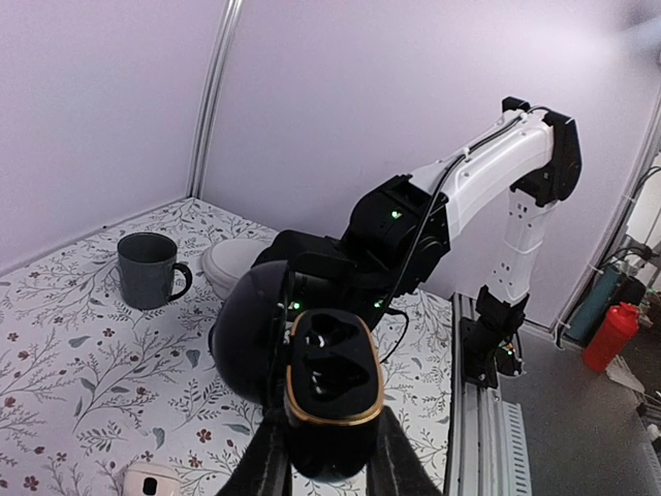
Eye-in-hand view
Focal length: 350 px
**I want to know how far the spot at <514, 278> is from the camera.
a) 0.474m
b) 0.217m**
a)

**Please tell me whether the spot at <622, 322> or the spot at <220, 193> is farther from the camera.
a) the spot at <220, 193>
b) the spot at <622, 322>**
a)

**Give the depth of the spot at <111, 242> relative to the camera.
a) 0.587m
b) 0.396m**
a)

